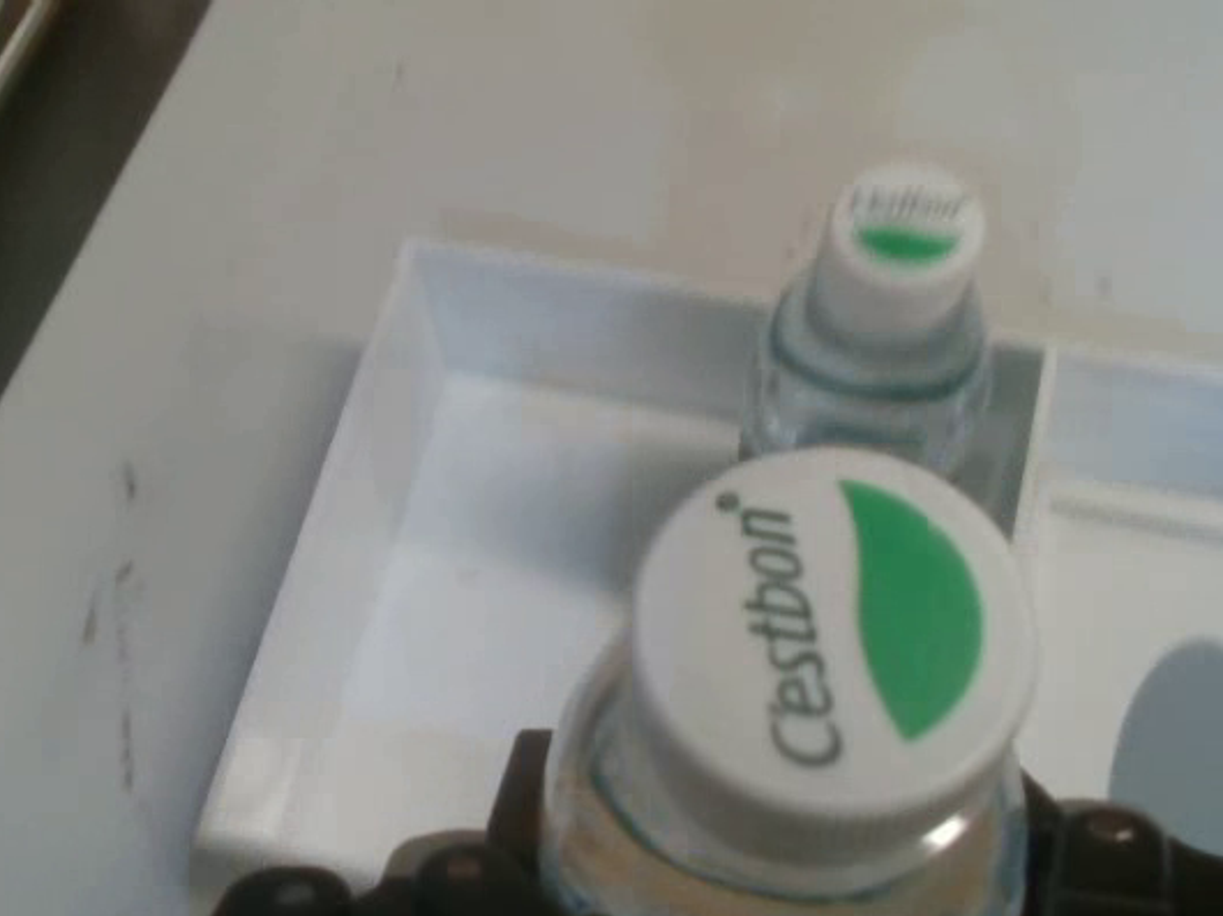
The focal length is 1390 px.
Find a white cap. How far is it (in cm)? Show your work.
Pixel: (908, 229)
Endpoints: (869, 341), (928, 166)
Size in the image = √((928 − 869)² + (341 − 166)²) = 185 px
Physical size ≈ 3.8 cm
Distance = focal length × physical size / size in the image = 1390 × 3.8 / 185 = 28.6 cm
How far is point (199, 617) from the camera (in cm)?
48.1
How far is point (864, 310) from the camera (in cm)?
29.7
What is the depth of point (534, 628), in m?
0.46
